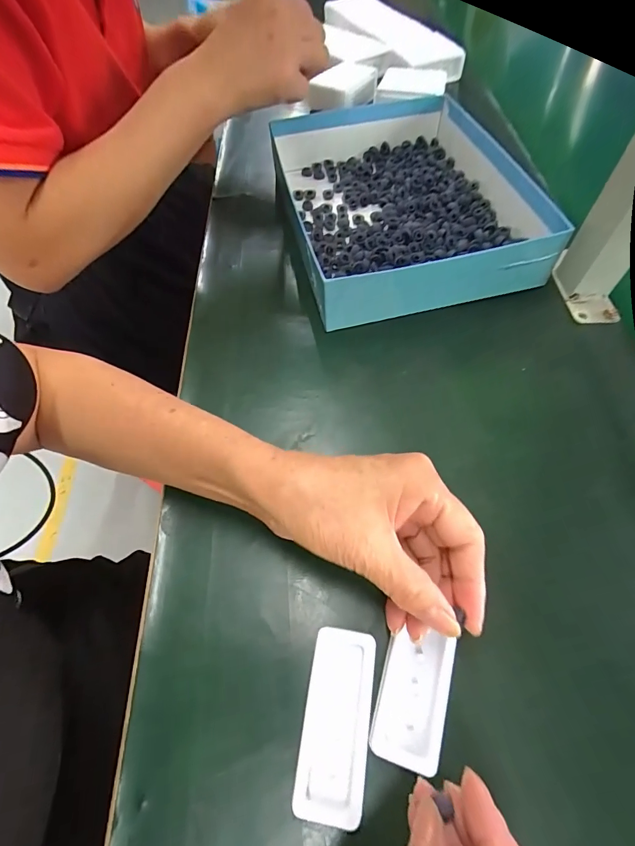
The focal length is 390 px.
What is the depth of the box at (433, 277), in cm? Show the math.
Opposite edges: (306, 276), (568, 220)
True size ≈ 28.9 cm
Size in pixels = √((568 - 306)² + (276 - 220)²) = 268 px
Depth = focal length × true size / size in pixels = 390 × 28.9 / 268 = 42.1 cm
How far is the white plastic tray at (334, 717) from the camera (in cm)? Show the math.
Opposite edges: (351, 631), (324, 826)
True size ≈ 11.0 cm
Size in pixels = √((351 - 324)² + (826 - 631)²) = 197 px
Depth = focal length × true size / size in pixels = 390 × 11.0 / 197 = 21.8 cm
